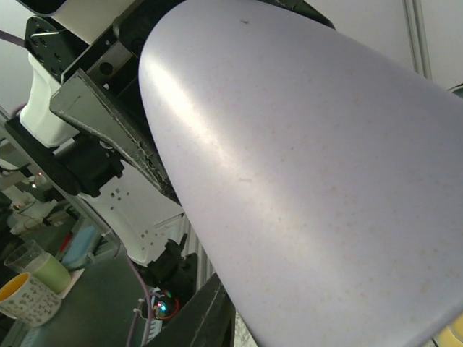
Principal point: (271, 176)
What is the camera-relative position of the tan cup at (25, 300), in centimeters, with the axes x forward, y left, z up?

(75.8, 60.6, -30.6)

